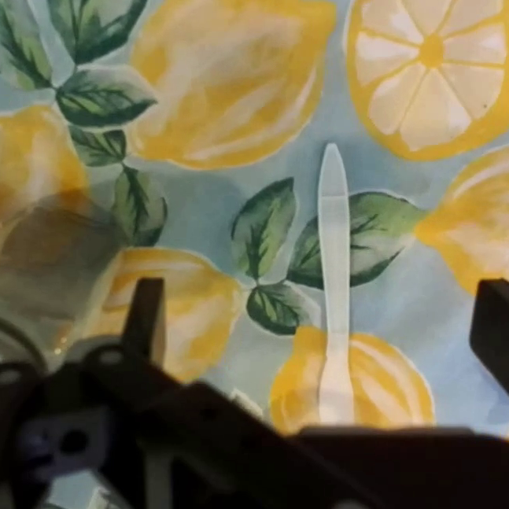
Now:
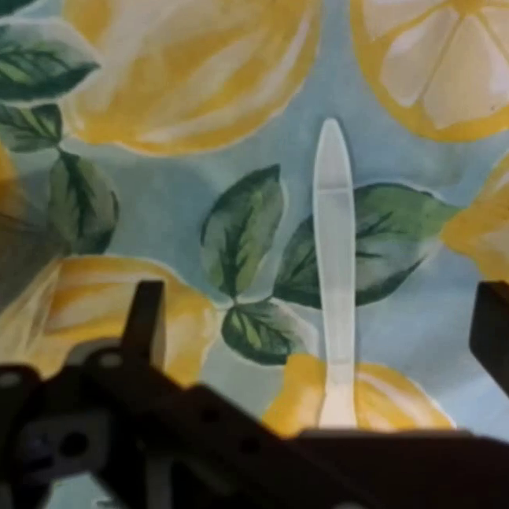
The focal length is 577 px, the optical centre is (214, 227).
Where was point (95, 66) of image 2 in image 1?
[154, 102]
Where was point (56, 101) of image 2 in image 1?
[122, 127]
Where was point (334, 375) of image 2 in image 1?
[333, 342]
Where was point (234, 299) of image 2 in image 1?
[256, 281]
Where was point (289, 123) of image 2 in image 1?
[300, 146]
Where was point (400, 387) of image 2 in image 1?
[384, 352]
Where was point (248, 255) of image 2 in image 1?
[268, 247]
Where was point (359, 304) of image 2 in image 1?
[353, 285]
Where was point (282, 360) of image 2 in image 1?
[292, 331]
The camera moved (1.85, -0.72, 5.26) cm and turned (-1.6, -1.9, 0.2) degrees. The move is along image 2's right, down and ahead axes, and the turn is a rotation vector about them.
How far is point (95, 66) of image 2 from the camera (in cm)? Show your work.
In image 1: (154, 102)
Lens distortion: small
With the camera's turn undone = (154, 102) rotated by (1.6, 1.9, -0.2) degrees = (172, 86)
Parallax in x = 172 − 95 = 77 px
Pixels from centre = 172 − 214 = -42 px
Depth = (focal length × move right − pixels from centre × move ahead) / parallax = (577 × 1.85 − (-42) × 5.26) / 77 = (1067.45 − (-220.92)) / 77 = 1288.37 / 77 = 16.7 cm
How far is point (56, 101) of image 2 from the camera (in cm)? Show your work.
In image 1: (122, 127)
Lens distortion: small
With the camera's turn undone = (122, 127) rotated by (1.6, 1.9, -0.2) degrees = (141, 111)
Parallax in x = 141 − 56 = 85 px
Pixels from centre = 141 − 214 = -73 px
Depth = (focal length × move right − pixels from centre × move ahead) / parallax = (577 × 1.85 − (-73) × 5.26) / 85 = (1067.45 − (-383.98)) / 85 = 1451.43 / 85 = 17.1 cm
